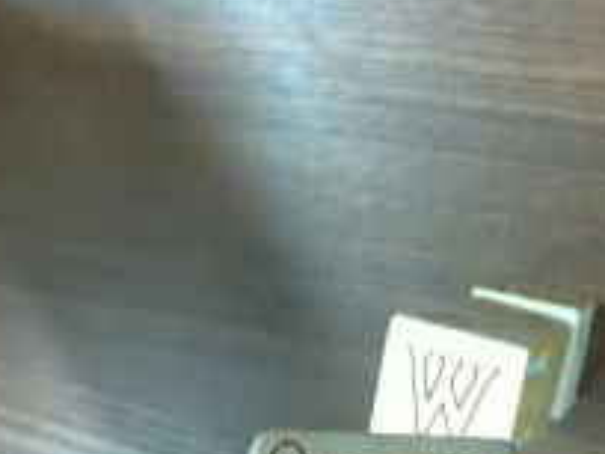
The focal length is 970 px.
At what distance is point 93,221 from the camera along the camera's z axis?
0.346 metres

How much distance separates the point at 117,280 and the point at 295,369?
7.4 cm

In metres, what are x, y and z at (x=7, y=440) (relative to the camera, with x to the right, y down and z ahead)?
(-0.109, 0.080, 0.366)

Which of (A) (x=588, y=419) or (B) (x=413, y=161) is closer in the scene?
(A) (x=588, y=419)

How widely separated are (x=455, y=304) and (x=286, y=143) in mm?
75

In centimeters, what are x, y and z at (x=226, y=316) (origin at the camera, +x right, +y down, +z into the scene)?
(-2.4, 3.0, 32.3)

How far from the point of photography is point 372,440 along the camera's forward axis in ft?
0.341

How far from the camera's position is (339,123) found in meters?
0.303

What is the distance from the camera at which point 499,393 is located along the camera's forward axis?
191mm

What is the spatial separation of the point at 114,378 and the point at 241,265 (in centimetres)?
6.6

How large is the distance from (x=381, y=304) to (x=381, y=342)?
1.2cm

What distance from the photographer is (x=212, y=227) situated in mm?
325

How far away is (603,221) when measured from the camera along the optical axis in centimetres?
26.9

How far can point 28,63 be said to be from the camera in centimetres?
35.6

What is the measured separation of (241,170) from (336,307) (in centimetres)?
5.5

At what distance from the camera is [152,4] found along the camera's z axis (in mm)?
333

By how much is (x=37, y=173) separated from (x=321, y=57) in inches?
4.64

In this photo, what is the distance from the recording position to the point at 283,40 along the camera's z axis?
0.312m

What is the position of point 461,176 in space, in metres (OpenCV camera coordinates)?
(0.048, -0.015, 0.287)
